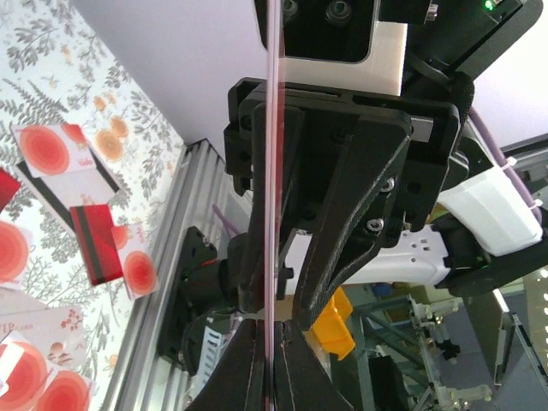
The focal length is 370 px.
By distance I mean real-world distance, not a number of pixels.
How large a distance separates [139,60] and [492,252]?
56.2 centimetres

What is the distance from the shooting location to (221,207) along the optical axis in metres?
0.672

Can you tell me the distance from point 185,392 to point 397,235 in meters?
0.373

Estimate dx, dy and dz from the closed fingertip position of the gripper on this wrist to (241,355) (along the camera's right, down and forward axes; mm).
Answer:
(-5, -5, -25)

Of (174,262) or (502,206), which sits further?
(174,262)

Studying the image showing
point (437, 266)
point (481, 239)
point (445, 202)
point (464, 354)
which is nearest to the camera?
point (445, 202)

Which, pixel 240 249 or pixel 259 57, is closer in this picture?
pixel 240 249

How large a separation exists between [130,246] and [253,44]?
0.362 m

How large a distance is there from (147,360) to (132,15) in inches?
18.92

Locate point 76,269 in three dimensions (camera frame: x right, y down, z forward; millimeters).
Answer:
(-196, 63, 360)

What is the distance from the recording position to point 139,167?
499 mm

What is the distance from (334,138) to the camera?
0.486 ft

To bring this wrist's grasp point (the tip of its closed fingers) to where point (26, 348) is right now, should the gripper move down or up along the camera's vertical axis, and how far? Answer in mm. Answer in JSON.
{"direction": "down", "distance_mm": 82}

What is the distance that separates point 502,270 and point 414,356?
3.376 m

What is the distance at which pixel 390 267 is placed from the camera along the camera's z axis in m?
0.428

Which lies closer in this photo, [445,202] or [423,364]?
[445,202]

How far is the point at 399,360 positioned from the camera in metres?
3.426

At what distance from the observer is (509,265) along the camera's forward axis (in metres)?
0.406

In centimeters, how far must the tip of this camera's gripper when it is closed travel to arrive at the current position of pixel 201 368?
42.7

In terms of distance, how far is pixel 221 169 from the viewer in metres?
0.723

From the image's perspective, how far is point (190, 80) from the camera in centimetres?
62.0

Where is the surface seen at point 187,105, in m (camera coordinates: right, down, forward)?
(-0.155, -0.177, 0.652)

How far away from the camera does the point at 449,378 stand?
10.947ft

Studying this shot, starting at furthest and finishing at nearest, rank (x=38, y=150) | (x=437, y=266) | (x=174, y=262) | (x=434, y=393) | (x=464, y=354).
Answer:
(x=464, y=354)
(x=434, y=393)
(x=174, y=262)
(x=437, y=266)
(x=38, y=150)

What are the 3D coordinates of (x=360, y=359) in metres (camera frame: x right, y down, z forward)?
(0.783, 1.406, 3.410)

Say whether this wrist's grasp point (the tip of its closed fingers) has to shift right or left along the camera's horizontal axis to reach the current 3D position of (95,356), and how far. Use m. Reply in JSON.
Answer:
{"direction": "left", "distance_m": 0.170}

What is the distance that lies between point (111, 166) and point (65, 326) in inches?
7.86
